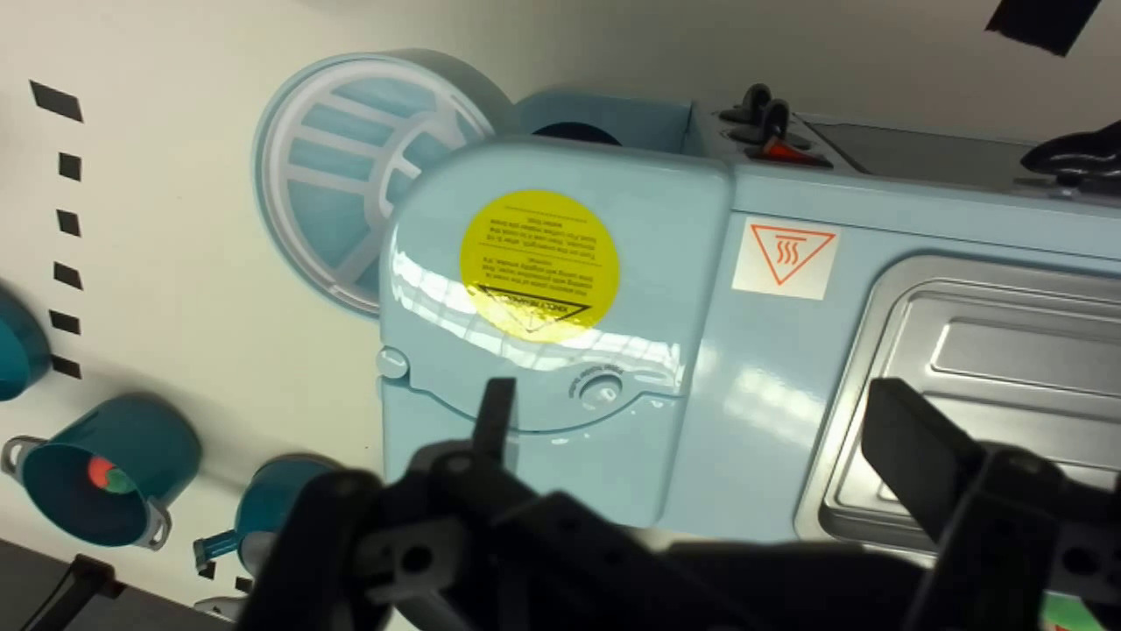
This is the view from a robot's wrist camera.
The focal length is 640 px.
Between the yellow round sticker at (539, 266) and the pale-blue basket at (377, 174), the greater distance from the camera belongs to the pale-blue basket.
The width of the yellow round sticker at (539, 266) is six centimetres.
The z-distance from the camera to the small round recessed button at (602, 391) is twenty-eight centimetres.
